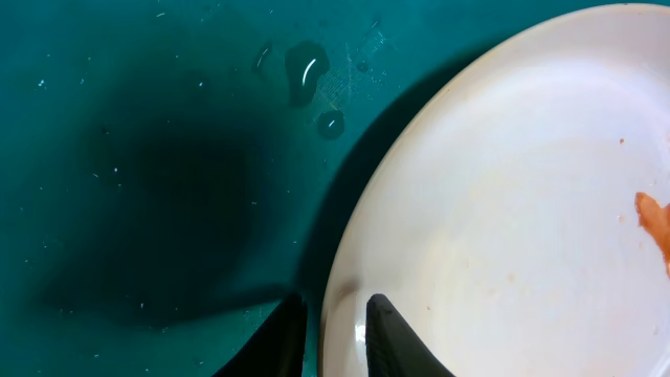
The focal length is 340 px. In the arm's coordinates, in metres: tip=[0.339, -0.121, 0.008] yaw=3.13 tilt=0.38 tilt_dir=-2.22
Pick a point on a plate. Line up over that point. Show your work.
Plate: pixel (498, 242)
Spot straight below the gripper: (328, 299)
Error right in the image: about 0.057 m
Error up in the image: about 0.015 m
Image right, in the arm's axes = (cos(yaw), sin(yaw)) = (cos(3.13), sin(3.13)) = (-1.000, 0.012)
Image up, in the arm's axes = (-sin(yaw), cos(yaw)) = (-0.012, -1.000)
Move = error right * image right + error up * image up = 0.057 * (-1.000, 0.012) + 0.015 * (-0.012, -1.000) = (-0.057, -0.014) m
New position = tip + move = (0.339, -0.121) + (-0.057, -0.014) = (0.282, -0.135) m
Distance to move = sqrt((-0.057)^2 + (-0.014)^2) = 0.059 m
Already lined up (within 0.02 m)? 0.059 >= 0.02, so no
